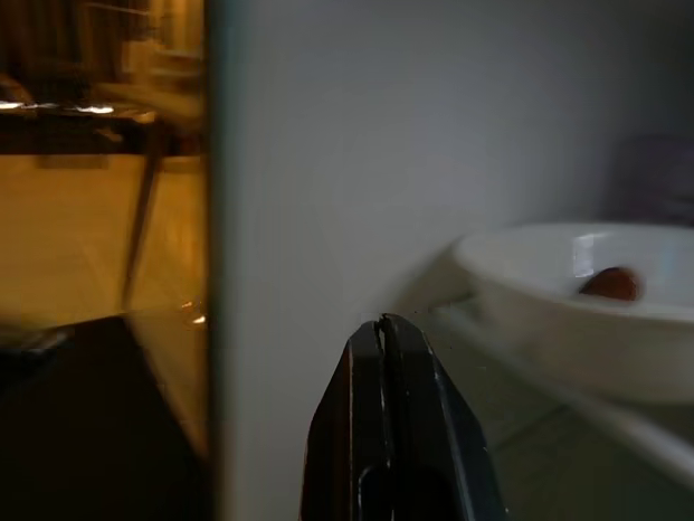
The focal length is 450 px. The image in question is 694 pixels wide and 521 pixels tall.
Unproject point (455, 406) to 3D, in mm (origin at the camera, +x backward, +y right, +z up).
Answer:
(-76, 18, -24)

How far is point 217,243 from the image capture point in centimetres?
18.9

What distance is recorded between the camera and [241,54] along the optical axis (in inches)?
6.51

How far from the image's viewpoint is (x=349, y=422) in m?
0.07

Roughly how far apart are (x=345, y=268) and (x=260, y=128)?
3.10 inches

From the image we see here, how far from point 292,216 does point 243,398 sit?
0.09 meters

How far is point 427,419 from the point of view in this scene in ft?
0.23

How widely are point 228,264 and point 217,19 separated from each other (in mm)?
94

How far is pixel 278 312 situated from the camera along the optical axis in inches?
8.29

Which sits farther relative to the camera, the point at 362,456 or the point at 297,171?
the point at 297,171

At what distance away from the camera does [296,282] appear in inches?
8.26

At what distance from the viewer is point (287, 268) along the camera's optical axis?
0.672 ft

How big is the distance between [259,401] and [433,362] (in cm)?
15.9

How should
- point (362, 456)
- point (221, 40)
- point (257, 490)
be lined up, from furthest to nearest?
point (257, 490) > point (221, 40) > point (362, 456)

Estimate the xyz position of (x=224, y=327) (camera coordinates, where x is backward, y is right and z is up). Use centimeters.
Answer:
(-20.1, -5.5, -2.9)

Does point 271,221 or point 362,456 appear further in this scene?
point 271,221

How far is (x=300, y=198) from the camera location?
7.70 inches

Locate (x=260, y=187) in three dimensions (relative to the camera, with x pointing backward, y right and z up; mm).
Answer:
(-186, -36, 30)

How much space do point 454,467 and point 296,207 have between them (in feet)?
0.48

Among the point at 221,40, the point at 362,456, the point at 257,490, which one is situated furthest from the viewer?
the point at 257,490

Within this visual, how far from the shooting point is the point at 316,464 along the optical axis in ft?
0.23

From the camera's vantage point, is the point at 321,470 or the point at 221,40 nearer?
the point at 321,470

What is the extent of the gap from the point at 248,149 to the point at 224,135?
1.1 centimetres
